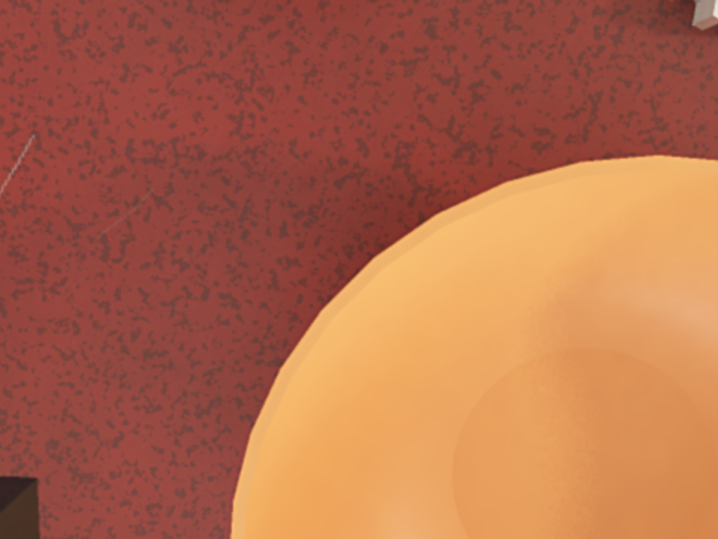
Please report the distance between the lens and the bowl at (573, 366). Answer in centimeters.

24.9 cm

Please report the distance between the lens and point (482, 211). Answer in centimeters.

18.7 cm

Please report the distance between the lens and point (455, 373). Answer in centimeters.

24.8 cm

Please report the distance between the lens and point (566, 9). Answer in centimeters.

24.0 cm

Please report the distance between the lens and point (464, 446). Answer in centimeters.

25.3 cm

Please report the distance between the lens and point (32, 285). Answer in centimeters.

25.6 cm

